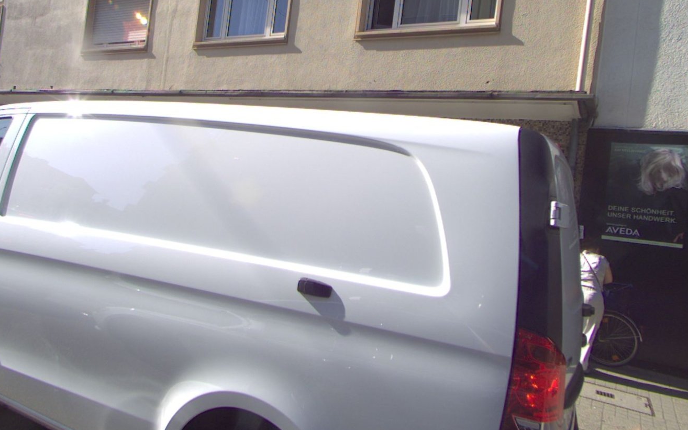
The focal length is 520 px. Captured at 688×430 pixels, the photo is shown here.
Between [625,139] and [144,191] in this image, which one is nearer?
[144,191]

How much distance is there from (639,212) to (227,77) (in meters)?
7.14

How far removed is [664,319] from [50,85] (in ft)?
44.0

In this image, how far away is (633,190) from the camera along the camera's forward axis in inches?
264

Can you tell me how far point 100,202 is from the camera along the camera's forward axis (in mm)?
2324

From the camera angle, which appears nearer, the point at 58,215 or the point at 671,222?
the point at 58,215

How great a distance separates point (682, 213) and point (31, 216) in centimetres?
688

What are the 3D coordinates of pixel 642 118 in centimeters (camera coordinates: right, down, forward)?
(371, -117, 673)

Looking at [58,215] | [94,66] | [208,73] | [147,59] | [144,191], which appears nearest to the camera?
[144,191]

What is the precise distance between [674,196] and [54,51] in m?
13.2

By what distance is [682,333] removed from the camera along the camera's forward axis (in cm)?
640

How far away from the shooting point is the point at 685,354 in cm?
643

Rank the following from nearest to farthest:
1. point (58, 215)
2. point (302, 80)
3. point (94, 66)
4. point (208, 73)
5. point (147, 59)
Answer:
point (58, 215), point (302, 80), point (208, 73), point (147, 59), point (94, 66)

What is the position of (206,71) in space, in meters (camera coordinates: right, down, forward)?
(-2.77, -2.76, 10.04)

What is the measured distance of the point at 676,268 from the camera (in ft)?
21.4

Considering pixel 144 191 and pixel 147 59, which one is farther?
pixel 147 59

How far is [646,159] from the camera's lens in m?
6.67

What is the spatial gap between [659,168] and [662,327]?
6.04 feet

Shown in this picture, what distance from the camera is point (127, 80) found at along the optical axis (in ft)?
36.6

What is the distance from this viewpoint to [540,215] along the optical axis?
134cm

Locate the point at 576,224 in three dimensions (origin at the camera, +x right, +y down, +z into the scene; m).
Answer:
(0.66, 0.02, 1.53)

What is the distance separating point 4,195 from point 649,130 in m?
6.95

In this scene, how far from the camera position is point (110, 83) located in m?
11.4
